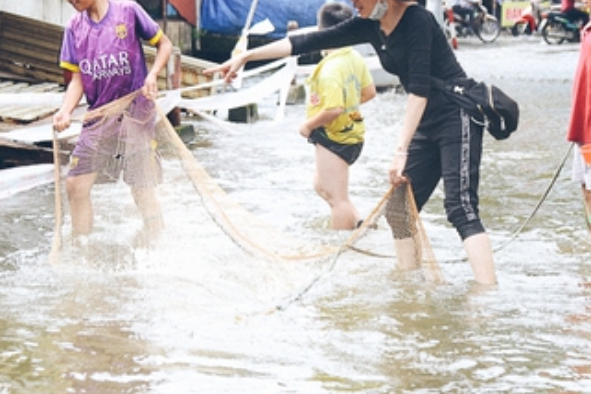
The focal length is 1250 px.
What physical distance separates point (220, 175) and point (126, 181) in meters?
3.58

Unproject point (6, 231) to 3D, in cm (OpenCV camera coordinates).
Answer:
(-174, 21, 740)

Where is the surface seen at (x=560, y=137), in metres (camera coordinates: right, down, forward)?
(2.65, -0.60, 12.75)

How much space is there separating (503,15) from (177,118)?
24535mm

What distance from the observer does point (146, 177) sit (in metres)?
6.55

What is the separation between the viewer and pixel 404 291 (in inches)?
229

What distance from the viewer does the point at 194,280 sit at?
6055 millimetres

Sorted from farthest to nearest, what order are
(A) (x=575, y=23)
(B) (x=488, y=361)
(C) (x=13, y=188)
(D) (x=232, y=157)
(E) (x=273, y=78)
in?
(A) (x=575, y=23) > (D) (x=232, y=157) > (E) (x=273, y=78) > (C) (x=13, y=188) > (B) (x=488, y=361)

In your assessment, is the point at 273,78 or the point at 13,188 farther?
the point at 273,78

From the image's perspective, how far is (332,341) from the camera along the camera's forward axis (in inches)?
193

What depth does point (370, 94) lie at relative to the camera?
24.4ft

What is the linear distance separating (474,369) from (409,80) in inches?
62.6

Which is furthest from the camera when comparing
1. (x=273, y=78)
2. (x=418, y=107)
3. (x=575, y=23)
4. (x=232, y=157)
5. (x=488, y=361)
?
(x=575, y=23)

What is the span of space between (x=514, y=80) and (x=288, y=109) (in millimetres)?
5032

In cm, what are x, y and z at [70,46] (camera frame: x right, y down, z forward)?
(-117, -78, 640)

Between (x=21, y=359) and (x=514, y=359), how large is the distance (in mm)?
1807

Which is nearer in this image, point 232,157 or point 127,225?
point 127,225

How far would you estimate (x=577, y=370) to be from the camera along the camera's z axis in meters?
4.49

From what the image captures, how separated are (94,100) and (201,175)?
0.69m

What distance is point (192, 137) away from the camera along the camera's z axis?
1281 cm

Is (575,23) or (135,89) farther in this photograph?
(575,23)

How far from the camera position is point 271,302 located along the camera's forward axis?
18.3 feet

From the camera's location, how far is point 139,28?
21.1 feet
